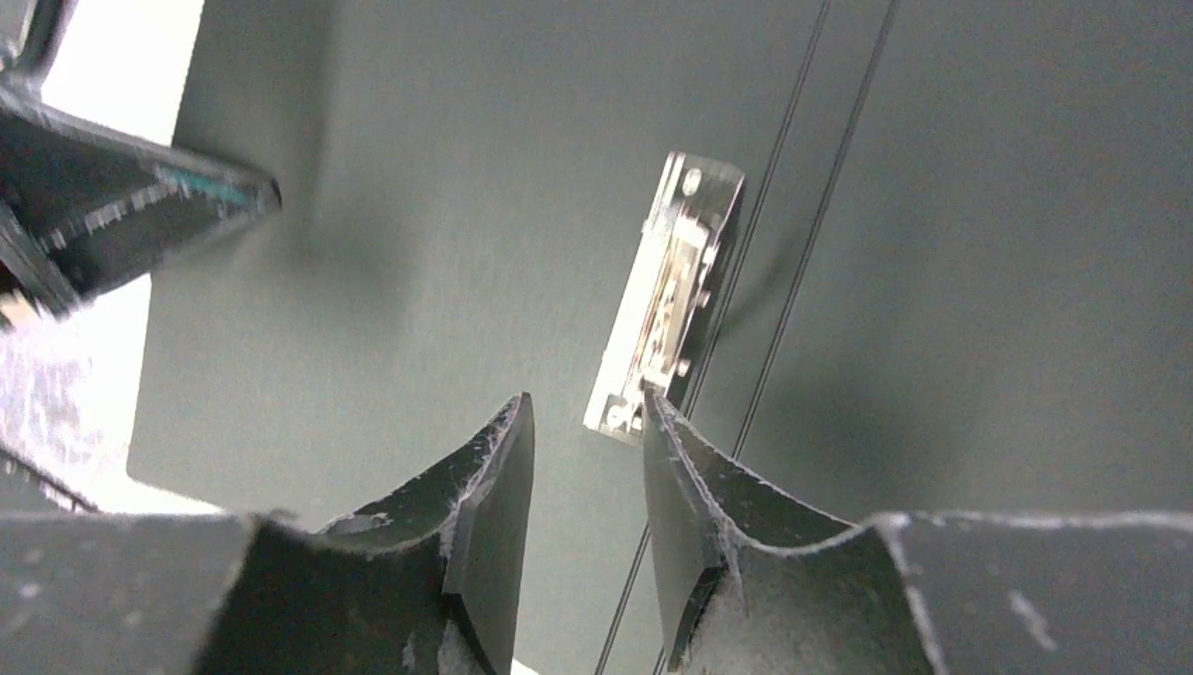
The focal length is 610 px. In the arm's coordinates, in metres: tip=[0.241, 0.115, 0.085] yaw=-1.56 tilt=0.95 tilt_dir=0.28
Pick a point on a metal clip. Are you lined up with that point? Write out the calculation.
Metal clip: at (664, 296)
Going straight down, the gripper lands at: (660, 388)
Error right in the picture ~ 0.002 m
Error up in the picture ~ 0.033 m
Picture right, in the arm's axes = (cos(yaw), sin(yaw)) = (cos(-1.56), sin(-1.56)) = (0.011, -1.000)
Picture up, in the arm's axes = (-sin(yaw), cos(yaw)) = (1.000, 0.011)
Move = error right * picture right + error up * picture up = 0.002 * (0.011, -1.000) + 0.033 * (1.000, 0.011) = (0.033, -0.002) m
Target = tip + move = (0.241, 0.115) + (0.033, -0.002) = (0.274, 0.113) m
Length of the move = sqrt(0.033**2 + (-0.002)**2) = 0.033 m
Lined up (within 0.02 m)? 0.033 >= 0.02, so no
